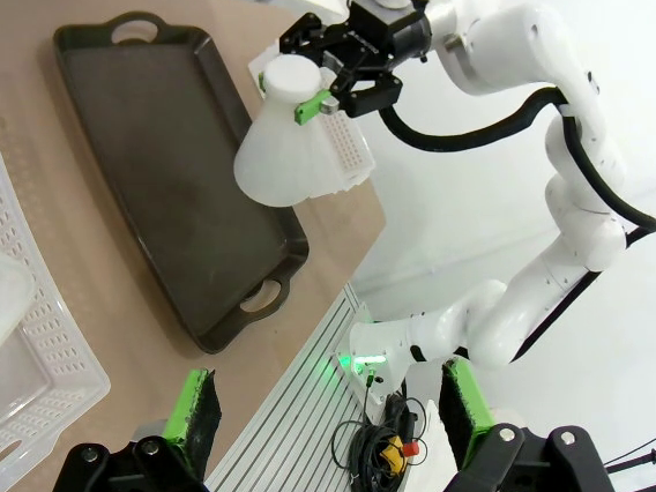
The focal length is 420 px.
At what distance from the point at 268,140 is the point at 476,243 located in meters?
1.463

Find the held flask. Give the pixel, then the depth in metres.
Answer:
[291, 147], 0.408 metres

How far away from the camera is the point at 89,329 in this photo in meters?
0.327

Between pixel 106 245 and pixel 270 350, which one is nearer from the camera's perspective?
pixel 106 245

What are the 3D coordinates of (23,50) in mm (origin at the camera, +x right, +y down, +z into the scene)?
(-308, -202, 312)

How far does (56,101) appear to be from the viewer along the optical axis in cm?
34.4

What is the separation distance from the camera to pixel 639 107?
4.011 ft

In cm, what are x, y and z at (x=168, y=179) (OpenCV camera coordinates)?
(-18.6, -7.8, 46.1)

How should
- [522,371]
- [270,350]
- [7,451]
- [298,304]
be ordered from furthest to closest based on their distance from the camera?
[522,371]
[298,304]
[270,350]
[7,451]

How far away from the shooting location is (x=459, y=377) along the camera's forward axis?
124mm

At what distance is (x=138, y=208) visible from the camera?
41.1 cm

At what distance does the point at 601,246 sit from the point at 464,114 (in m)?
1.015

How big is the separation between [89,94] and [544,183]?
1.585 m

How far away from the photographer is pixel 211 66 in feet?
1.873

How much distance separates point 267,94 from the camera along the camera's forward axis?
367mm

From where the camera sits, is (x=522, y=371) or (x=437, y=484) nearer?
(x=437, y=484)

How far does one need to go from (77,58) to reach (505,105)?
142.2 cm

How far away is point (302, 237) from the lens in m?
0.645
